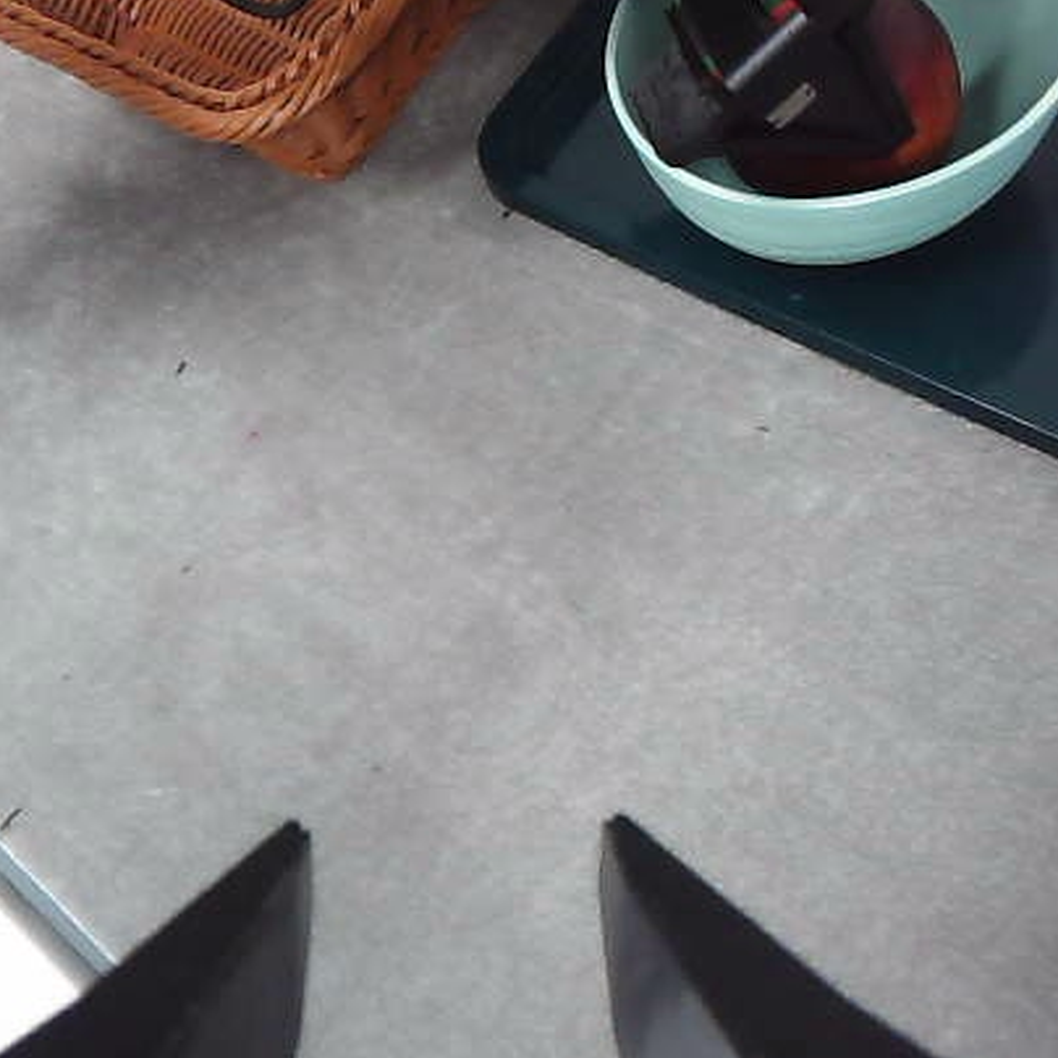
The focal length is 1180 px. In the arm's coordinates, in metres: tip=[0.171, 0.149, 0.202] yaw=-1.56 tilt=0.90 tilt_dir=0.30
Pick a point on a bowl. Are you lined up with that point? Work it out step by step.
Bowl: at (849, 213)
Going straight down, the gripper lands at: (715, 1042)
Error right in the picture ≈ 0.059 m
Error up in the picture ≈ 0.177 m
Picture right, in the arm's axes = (cos(yaw), sin(yaw)) = (cos(-1.56), sin(-1.56)) = (0.011, -1.000)
Picture up, in the arm's axes = (-sin(yaw), cos(yaw)) = (1.000, 0.011)
Move = error right × picture right + error up × picture up = 0.059 × (0.011, -1.000) + 0.177 × (1.000, 0.011) = (0.178, -0.057) m
Target = tip + move = (0.171, 0.149) + (0.178, -0.057) = (0.349, 0.092) m
Distance to move = √(0.178² + (-0.057)²) = 0.187 m
Lined up (within 0.02 m)? 0.187 ≥ 0.02, so no
